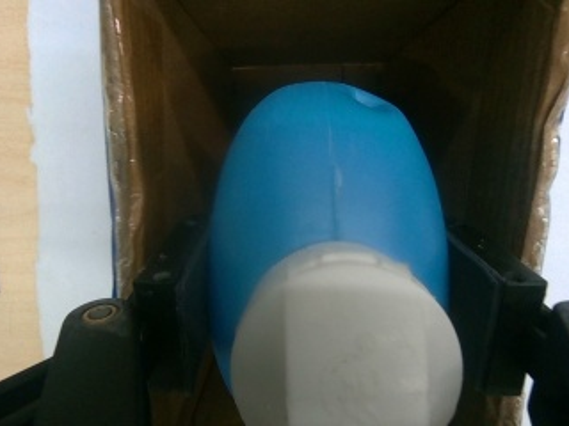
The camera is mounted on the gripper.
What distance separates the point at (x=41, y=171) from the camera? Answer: Approximately 262mm
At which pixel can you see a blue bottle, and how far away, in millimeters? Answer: (x=324, y=194), 76mm
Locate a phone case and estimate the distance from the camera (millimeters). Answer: Not found
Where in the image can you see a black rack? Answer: Not in view
